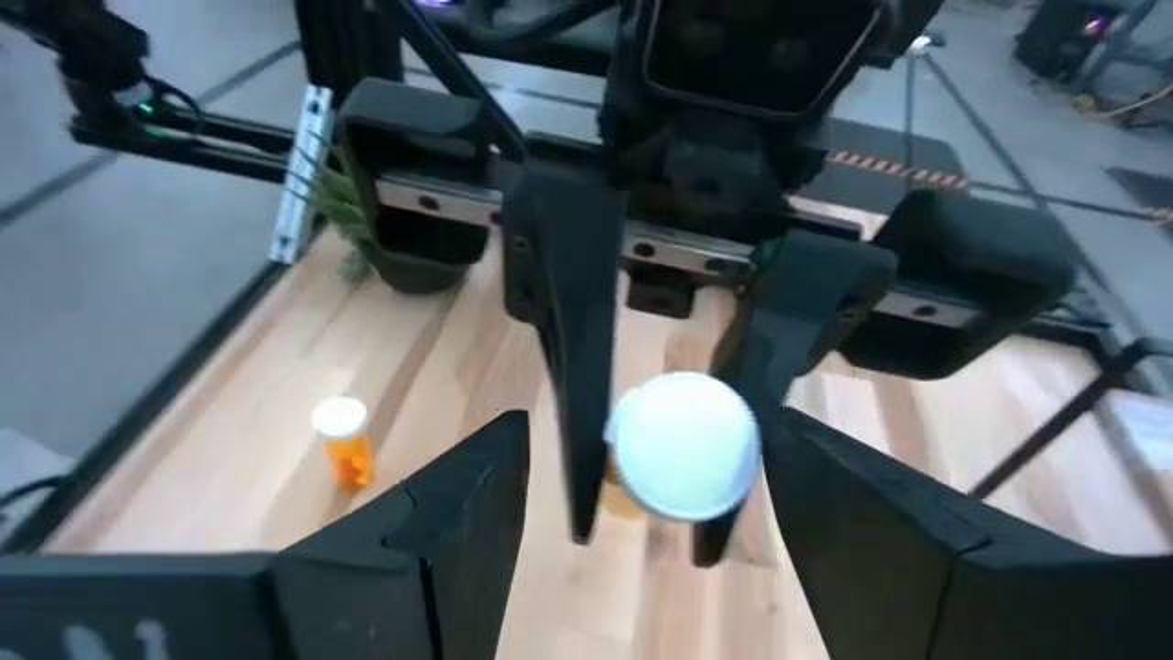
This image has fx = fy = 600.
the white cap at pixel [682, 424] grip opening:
2.6 centimeters
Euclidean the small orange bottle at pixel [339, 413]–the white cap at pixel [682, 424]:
27.3 centimeters
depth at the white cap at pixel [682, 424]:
10.6 centimeters
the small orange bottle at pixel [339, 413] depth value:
32.8 centimeters
